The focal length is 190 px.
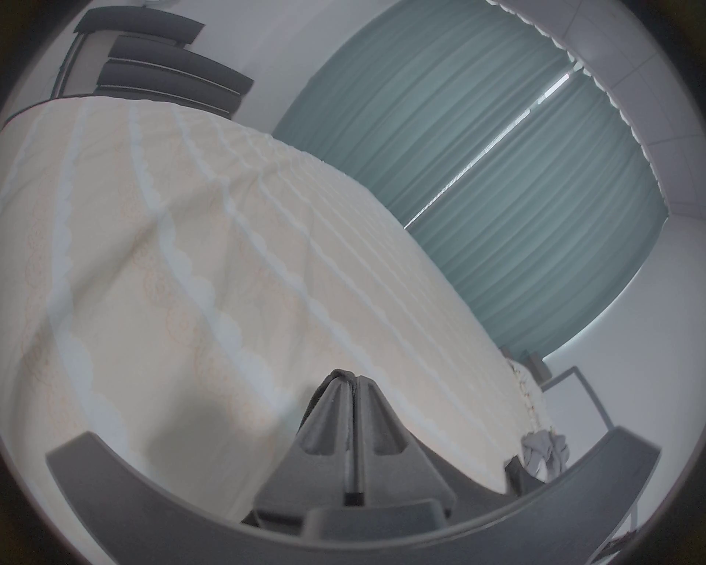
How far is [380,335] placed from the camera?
0.20 metres

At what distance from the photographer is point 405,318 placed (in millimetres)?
276

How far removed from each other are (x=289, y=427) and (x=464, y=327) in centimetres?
61.7

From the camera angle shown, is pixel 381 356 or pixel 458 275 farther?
pixel 458 275

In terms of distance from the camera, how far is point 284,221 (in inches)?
8.40

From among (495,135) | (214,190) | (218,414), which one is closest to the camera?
(218,414)

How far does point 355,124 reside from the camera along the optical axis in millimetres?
1292

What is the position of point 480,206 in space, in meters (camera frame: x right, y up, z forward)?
(0.893, 0.532, 1.119)

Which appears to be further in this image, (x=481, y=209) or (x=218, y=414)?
(x=481, y=209)

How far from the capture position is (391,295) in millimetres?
292

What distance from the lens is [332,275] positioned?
21.3 cm

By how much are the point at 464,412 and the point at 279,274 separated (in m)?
0.31

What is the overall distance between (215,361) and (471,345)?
0.59 metres

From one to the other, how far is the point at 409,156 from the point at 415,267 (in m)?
1.13

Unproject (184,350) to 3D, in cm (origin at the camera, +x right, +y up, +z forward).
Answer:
(-8.3, -3.3, 7.2)

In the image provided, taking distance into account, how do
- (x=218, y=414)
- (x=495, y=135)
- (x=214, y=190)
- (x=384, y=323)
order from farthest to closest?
(x=495, y=135) → (x=384, y=323) → (x=214, y=190) → (x=218, y=414)

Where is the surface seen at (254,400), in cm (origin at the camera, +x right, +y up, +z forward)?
(-5.2, -6.2, 8.5)

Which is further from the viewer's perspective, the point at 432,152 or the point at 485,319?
the point at 485,319

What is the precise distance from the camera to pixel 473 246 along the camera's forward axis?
3.970 ft

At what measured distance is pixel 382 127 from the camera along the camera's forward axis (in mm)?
1223

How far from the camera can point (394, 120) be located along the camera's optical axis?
1.17 metres

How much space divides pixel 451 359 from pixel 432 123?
156.4 cm

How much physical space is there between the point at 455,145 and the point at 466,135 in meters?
0.12
